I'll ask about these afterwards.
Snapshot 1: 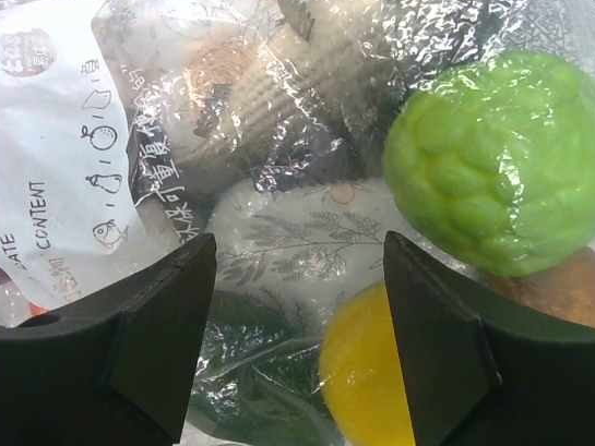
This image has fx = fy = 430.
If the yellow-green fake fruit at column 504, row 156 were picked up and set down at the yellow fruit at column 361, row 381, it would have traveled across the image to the left.
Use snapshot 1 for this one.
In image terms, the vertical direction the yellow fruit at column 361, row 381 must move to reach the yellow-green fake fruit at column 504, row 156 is up.
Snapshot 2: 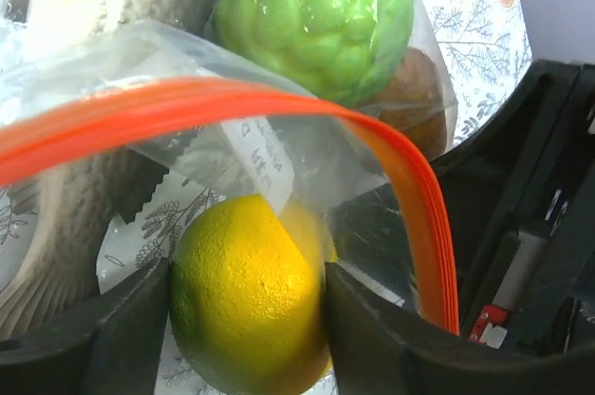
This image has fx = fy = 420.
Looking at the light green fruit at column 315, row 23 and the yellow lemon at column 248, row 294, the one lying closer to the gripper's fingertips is the yellow lemon.
